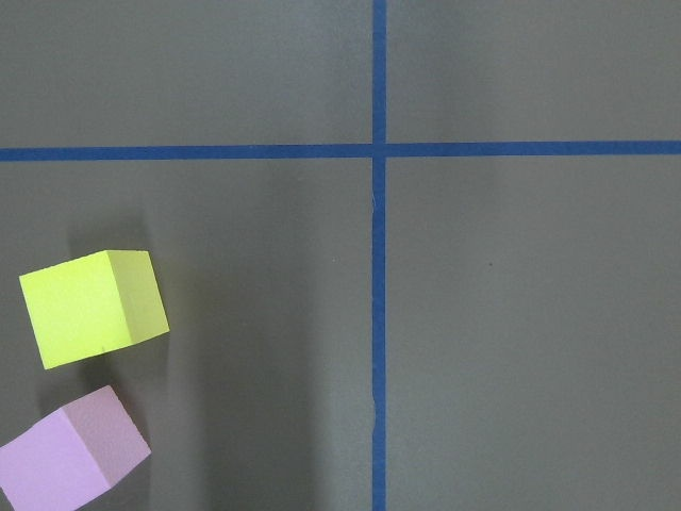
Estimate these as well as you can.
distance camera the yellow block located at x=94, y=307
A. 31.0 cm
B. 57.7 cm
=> A
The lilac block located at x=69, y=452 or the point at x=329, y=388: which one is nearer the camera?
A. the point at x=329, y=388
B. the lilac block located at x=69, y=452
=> B
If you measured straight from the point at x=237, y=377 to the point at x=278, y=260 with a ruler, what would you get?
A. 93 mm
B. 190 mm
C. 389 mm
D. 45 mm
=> A
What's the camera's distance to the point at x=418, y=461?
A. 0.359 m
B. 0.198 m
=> A
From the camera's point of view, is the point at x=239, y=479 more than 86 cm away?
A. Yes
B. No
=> B
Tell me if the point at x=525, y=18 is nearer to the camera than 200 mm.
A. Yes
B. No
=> B
